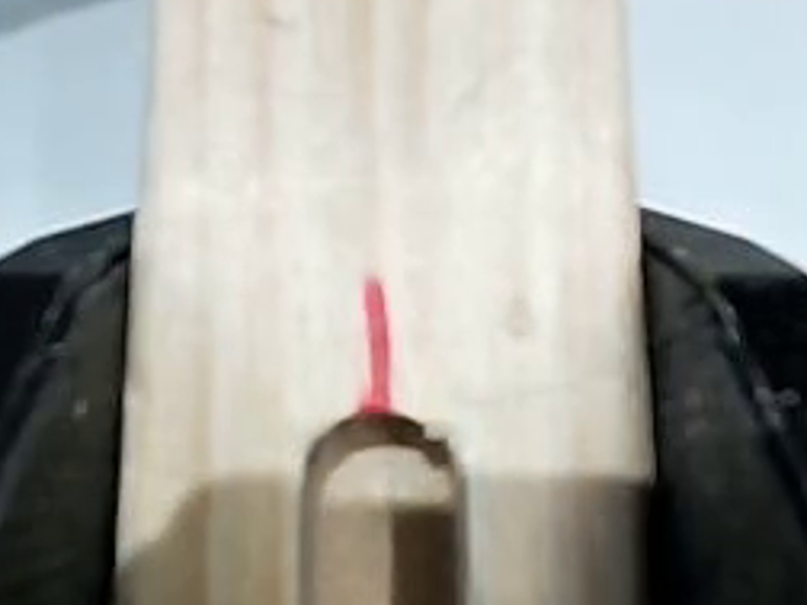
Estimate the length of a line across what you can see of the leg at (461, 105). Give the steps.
Physical size: about 4.1 cm
Opposite edges: (152, 105), (629, 105)
Apparent size = 629 - 152 = 477 px
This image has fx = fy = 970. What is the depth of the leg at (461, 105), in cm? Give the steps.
Distance from the camera = focal length * physical size / apparent size = 970 * 4.1 / 477 = 8.3 cm
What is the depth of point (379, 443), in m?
0.07
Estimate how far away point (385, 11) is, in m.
0.09
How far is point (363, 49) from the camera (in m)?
0.09
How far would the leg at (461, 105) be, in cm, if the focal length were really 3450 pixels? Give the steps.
Distance from the camera = focal length * physical size / apparent size = 3450 * 4.1 / 477 = 29.7 cm
